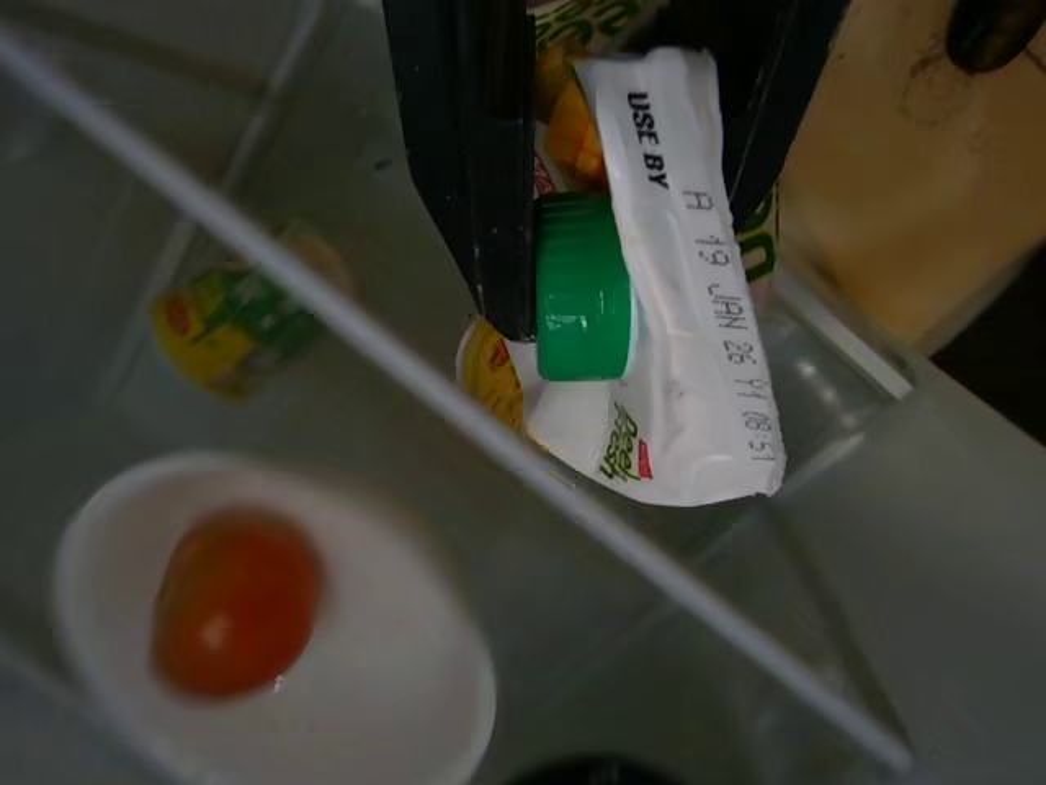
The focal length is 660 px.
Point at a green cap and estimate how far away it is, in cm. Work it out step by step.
Pixel: (581, 313)
Edge pixels: (584, 194), (587, 379)
Span in pixels = √((587 - 584)² + (379 - 194)²) = 185 px
True span ≈ 2.4 cm
Depth = focal length × true span / span in pixels = 660 × 2.4 / 185 = 8.6 cm
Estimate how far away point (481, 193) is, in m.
0.077
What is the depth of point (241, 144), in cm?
37.9
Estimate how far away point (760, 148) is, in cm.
7.5
